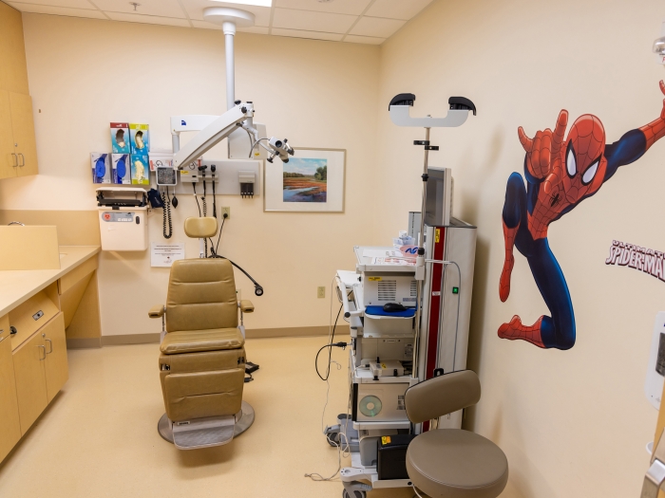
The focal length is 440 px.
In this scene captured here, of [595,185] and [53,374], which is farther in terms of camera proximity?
[53,374]

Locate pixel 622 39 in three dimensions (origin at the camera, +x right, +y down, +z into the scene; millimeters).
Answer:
(944, -683, 1422)

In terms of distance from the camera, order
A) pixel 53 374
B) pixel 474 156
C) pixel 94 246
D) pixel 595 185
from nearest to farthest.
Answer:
1. pixel 595 185
2. pixel 474 156
3. pixel 53 374
4. pixel 94 246

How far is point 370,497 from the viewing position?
231 cm

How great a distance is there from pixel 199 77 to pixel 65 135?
3.96 ft

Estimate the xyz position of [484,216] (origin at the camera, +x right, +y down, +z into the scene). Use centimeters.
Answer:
(79, -17, 228)

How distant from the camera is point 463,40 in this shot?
2457mm

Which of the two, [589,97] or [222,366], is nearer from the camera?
[589,97]

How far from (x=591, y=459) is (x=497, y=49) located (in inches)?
71.8

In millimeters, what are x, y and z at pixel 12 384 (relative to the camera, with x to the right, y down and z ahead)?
(-1766, 750, 2414)

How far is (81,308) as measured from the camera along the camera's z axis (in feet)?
12.8

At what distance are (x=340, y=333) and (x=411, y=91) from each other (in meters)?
2.39

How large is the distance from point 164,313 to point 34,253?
3.34 ft

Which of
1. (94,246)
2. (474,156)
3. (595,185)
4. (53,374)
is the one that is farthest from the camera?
(94,246)

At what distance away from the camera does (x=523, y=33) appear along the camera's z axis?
1.93m

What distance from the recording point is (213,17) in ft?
10.4

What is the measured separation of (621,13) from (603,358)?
45.1 inches

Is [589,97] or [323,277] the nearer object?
[589,97]

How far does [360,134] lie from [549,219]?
2.54 meters

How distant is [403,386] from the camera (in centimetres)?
233

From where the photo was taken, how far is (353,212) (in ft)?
13.7

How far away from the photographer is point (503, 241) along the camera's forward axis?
2.11m

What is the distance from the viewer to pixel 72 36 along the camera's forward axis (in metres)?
3.48
